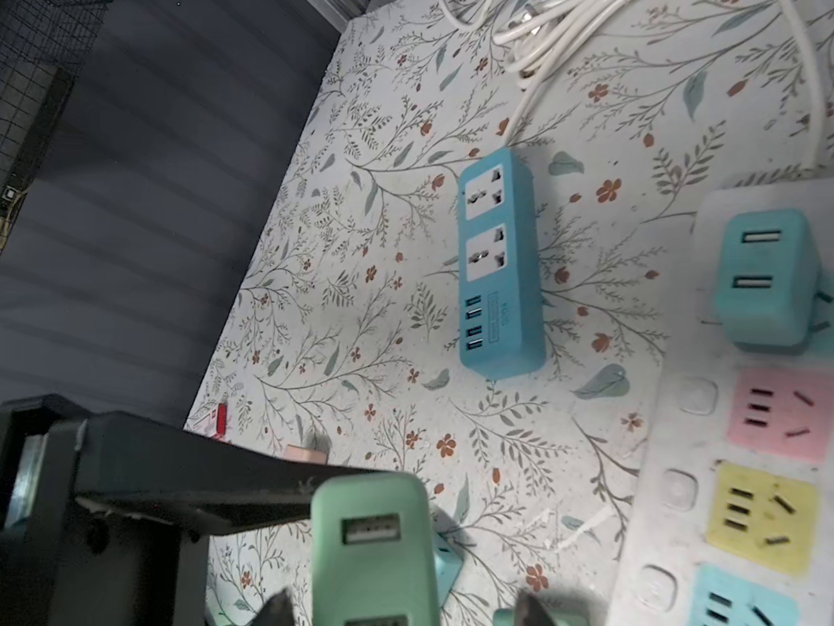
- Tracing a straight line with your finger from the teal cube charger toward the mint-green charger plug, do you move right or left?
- Left
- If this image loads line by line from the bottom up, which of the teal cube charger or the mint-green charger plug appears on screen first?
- The mint-green charger plug
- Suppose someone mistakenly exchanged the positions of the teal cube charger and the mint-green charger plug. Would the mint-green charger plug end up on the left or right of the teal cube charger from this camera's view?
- Right
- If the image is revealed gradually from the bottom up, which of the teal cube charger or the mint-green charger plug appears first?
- The mint-green charger plug
